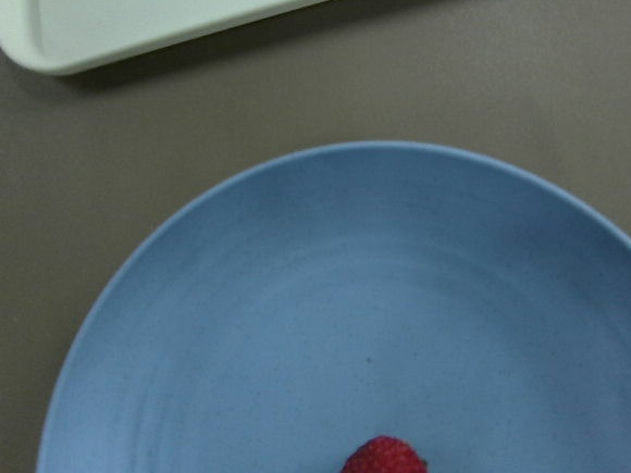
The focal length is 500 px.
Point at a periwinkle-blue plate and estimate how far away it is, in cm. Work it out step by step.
Location: (417, 293)
Endpoints: (367, 142), (367, 438)
Apparent span = 438 − 142 = 296 px
Actual span ≈ 10.5 cm
Depth = focal length × actual span ÷ apparent span = 500 × 10.5 ÷ 296 = 17.7 cm
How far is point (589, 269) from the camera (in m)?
0.164
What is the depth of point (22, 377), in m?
0.207
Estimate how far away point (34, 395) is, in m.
0.205
